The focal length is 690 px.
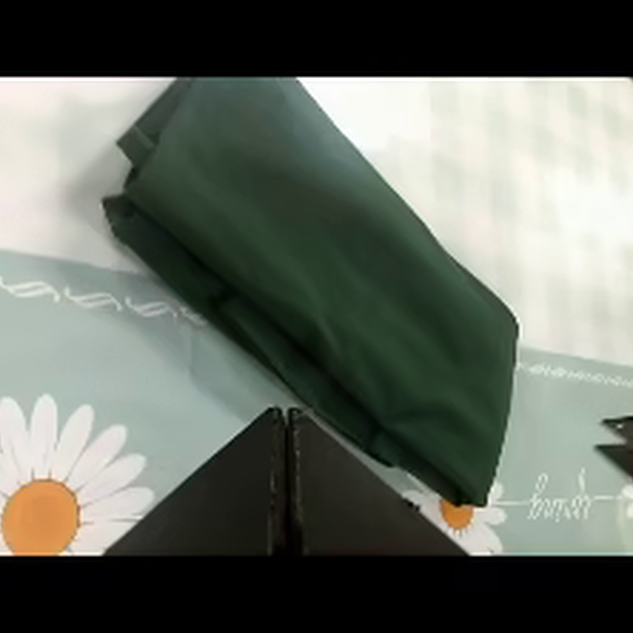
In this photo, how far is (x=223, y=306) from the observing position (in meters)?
0.40

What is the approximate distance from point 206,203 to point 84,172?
7.1 cm

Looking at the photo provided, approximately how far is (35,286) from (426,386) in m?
0.25

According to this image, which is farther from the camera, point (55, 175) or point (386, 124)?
point (386, 124)

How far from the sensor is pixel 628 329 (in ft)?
2.41

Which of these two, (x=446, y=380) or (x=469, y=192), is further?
(x=469, y=192)

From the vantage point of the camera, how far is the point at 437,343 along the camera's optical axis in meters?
0.47

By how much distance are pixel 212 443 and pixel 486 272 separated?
12.18 inches

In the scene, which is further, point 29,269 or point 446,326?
point 446,326

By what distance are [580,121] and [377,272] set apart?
44.5 cm

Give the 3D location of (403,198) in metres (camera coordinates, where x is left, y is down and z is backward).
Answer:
(-0.068, -0.093, -0.544)

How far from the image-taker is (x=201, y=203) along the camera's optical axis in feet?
1.21

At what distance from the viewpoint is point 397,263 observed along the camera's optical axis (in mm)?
453

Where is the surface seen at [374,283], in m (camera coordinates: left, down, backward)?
(-0.037, -0.021, -0.441)

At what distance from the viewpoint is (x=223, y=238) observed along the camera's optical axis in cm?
37.4

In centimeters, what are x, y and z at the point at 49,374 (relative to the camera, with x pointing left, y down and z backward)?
(13.4, 2.9, -34.0)

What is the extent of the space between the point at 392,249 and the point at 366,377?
0.09m

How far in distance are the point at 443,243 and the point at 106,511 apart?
34.4 centimetres

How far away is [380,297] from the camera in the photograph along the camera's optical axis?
1.449 ft

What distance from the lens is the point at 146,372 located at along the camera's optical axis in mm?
375

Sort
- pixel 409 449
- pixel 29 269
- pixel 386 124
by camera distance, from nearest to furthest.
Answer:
pixel 29 269 → pixel 409 449 → pixel 386 124

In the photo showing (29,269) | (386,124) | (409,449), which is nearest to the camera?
(29,269)

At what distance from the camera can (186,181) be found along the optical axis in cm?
36.6
